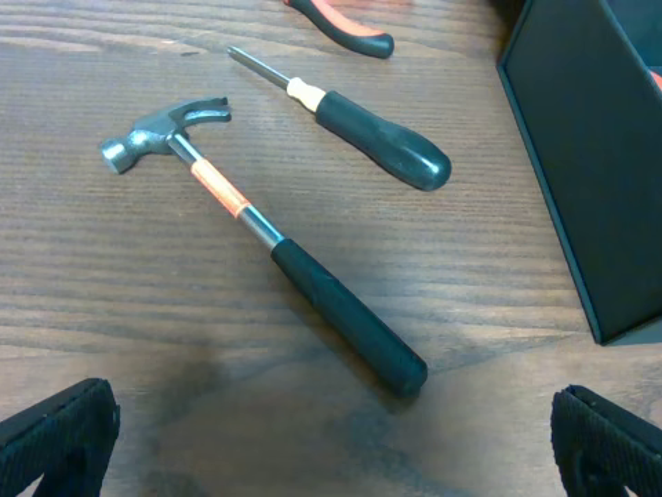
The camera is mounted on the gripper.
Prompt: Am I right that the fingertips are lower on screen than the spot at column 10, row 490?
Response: no

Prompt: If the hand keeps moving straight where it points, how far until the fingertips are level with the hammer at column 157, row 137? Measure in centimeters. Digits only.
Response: 15

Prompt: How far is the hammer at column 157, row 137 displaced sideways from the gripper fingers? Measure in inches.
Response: 3 left

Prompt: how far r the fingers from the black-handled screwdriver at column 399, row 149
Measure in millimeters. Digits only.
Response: 151

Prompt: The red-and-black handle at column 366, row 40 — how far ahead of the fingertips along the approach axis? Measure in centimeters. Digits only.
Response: 22

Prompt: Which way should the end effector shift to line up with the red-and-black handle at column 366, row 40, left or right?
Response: right

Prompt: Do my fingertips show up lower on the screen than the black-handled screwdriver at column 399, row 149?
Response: yes

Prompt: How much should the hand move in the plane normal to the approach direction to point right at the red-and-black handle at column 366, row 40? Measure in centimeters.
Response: 2 right / 7 up

